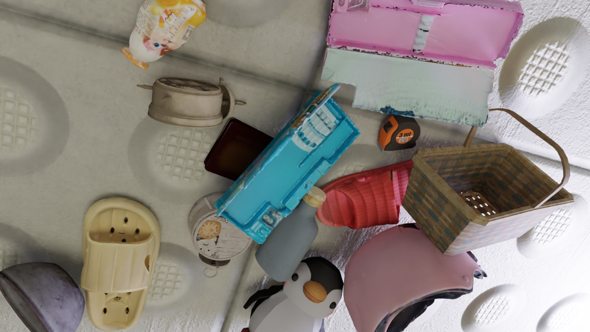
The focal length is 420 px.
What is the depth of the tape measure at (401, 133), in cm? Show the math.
Edges: (378, 133), (420, 132)
True span ≈ 6.5 cm
Span in the image = √((420 − 378)² + (133 − 132)²) = 42 px
Distance = focal length × true span ÷ span in the image = 420 × 6.5 ÷ 42 = 65.0 cm
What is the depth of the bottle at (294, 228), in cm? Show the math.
Edges: (321, 190), (267, 274)
True span ≈ 16.2 cm
Span in the image = √((321 − 267)² + (274 − 190)²) = 100 px
Distance = focal length × true span ÷ span in the image = 420 × 16.2 ÷ 100 = 68.0 cm
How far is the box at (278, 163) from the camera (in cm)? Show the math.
Edges: (339, 86), (222, 217)
True span ≈ 24.4 cm
Span in the image = √((339 − 222)² + (217 − 86)²) = 176 px
Distance = focal length × true span ÷ span in the image = 420 × 24.4 ÷ 176 = 58.2 cm
